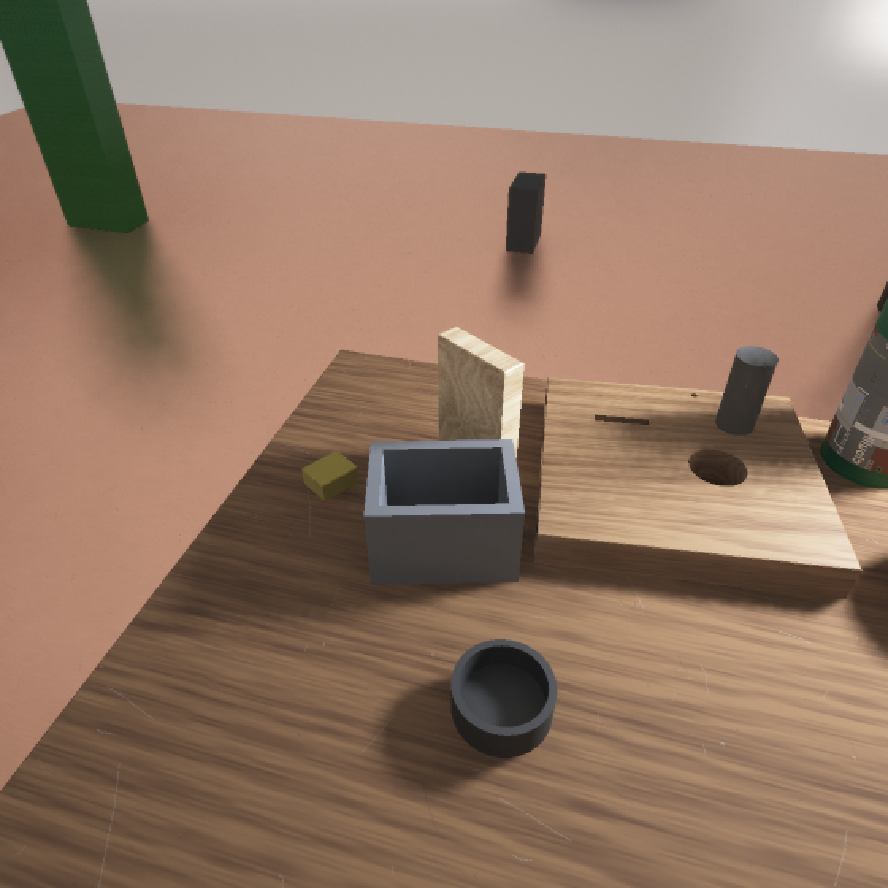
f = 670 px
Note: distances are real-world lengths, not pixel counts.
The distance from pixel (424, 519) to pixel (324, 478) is 12 centimeters.
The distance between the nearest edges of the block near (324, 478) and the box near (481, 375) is 7 centimeters.
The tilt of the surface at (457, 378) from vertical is 0 deg.
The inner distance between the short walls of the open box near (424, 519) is 8 centimeters.
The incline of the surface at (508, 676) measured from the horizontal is 0 deg.
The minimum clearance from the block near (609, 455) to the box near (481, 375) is 2 centimeters.
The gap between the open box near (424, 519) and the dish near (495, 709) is 6 centimeters.
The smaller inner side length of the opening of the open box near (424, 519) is 5 centimeters.
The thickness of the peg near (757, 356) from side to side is 3 centimeters.
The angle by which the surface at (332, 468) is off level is 1 deg.
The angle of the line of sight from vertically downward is 51 deg.
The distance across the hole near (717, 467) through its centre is 4 centimeters.
